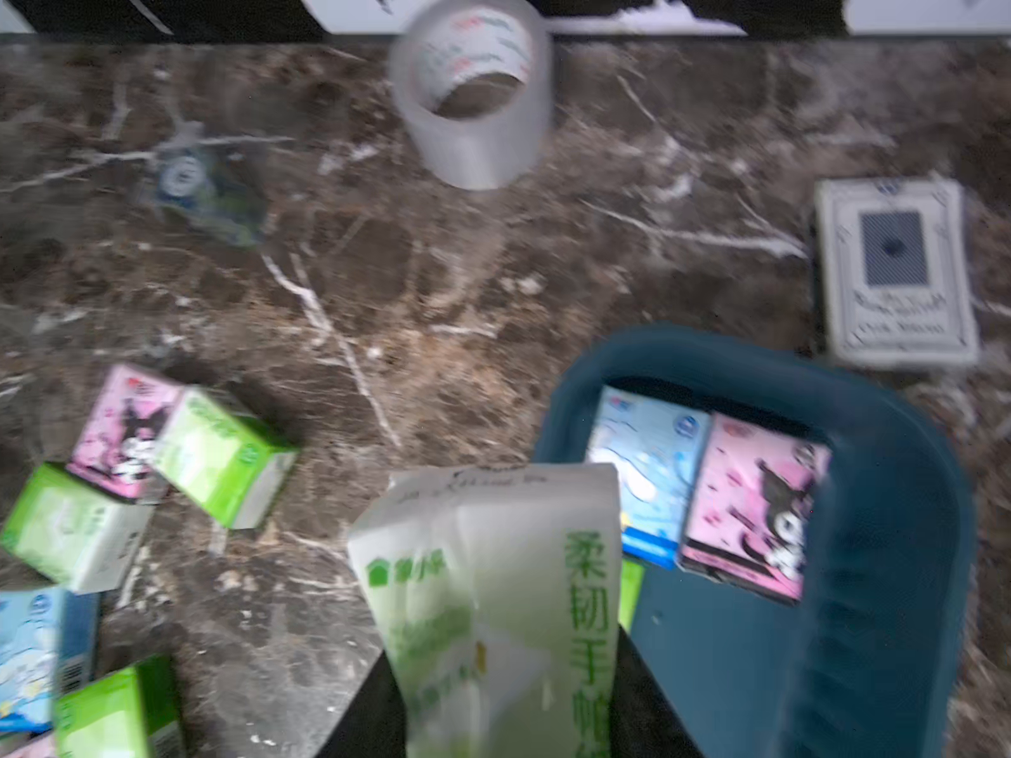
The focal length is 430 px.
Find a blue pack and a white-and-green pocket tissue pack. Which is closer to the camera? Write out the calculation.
Blue pack: at (652, 474), depth ≈ 21.1 cm
White-and-green pocket tissue pack: at (493, 594), depth ≈ 7.4 cm
Compare the depths: 7.4 < 21.1
Closer: white-and-green pocket tissue pack
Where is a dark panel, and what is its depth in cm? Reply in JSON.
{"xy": [896, 269], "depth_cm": 22.1}
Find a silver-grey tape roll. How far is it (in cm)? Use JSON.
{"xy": [470, 93], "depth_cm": 30.4}
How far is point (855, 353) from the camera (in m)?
0.219
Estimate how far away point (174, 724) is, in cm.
25.0
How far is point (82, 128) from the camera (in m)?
0.359
